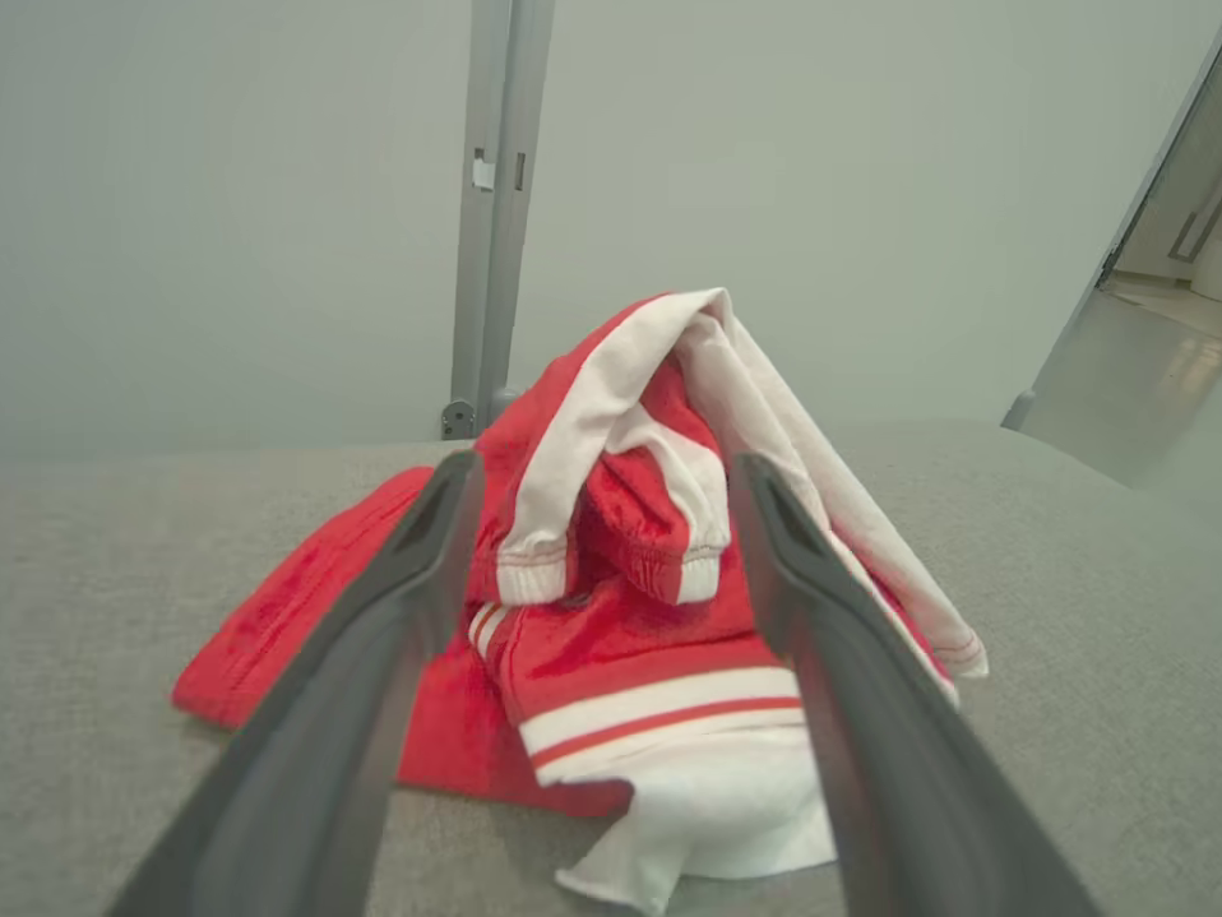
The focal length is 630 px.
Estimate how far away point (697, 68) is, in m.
0.62
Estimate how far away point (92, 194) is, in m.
0.49
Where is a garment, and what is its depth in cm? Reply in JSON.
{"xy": [606, 686], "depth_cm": 17.9}
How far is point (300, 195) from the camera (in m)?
0.55
